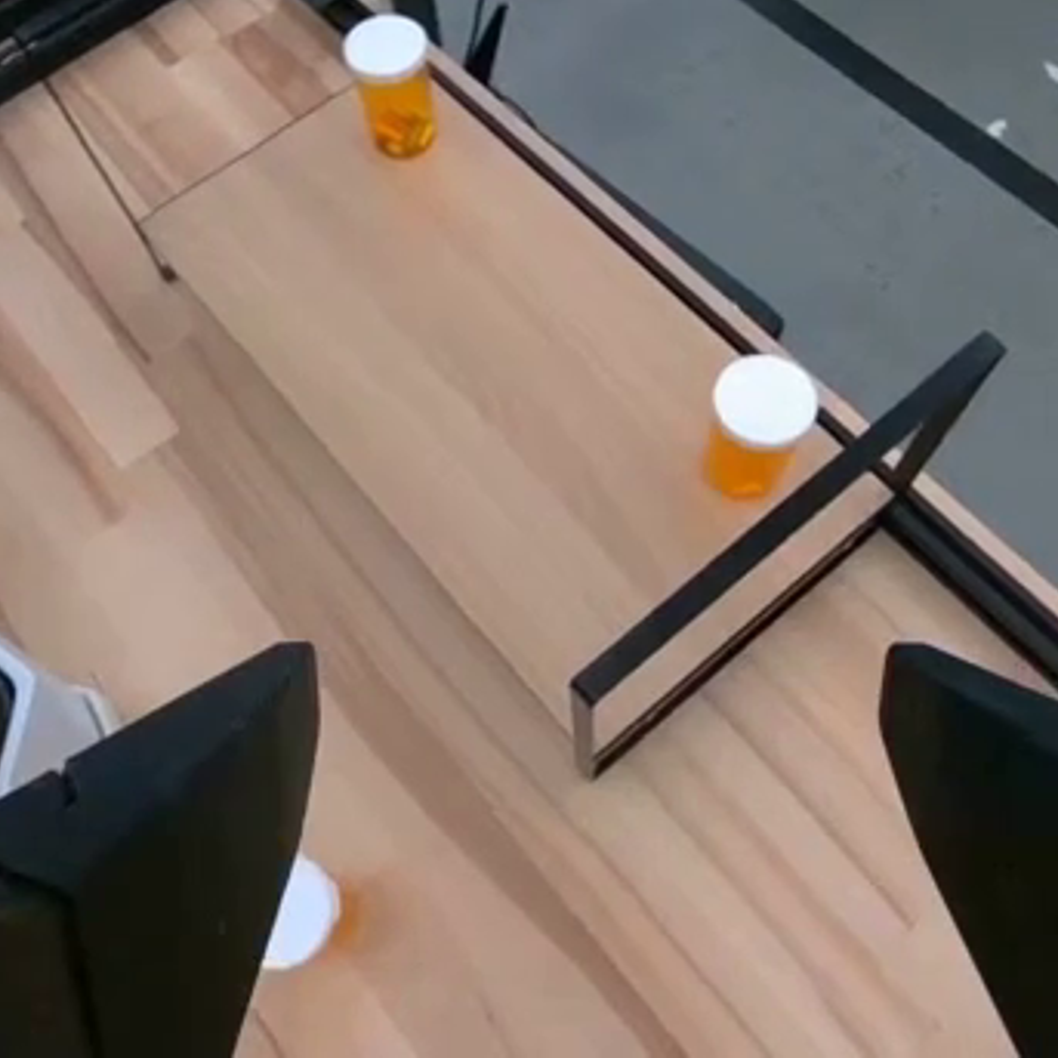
Query: Depth reading at the white cap @ (766,396)?
Options: 71.0 centimeters | 43.7 centimeters
Result: 43.7 centimeters
Query: narrower than 2 centimeters, the white cap @ (766,396)?
Options: Yes | No
Result: No
